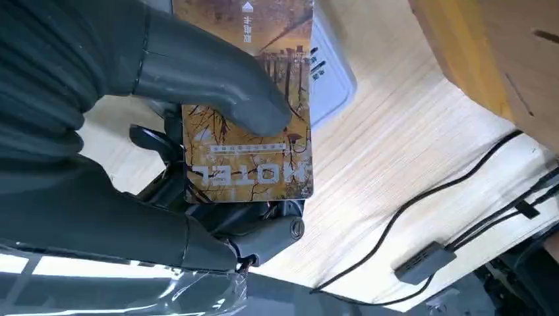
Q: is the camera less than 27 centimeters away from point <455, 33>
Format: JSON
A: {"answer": true}
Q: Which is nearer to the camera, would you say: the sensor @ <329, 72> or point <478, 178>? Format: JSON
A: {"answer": "sensor @ <329, 72>"}
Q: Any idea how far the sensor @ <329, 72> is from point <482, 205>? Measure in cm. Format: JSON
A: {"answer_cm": 34.1}
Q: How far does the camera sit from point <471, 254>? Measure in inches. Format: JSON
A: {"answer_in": 18.7}
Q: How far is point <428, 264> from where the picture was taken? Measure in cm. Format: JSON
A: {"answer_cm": 41.4}
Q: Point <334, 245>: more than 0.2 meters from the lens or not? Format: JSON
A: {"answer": true}
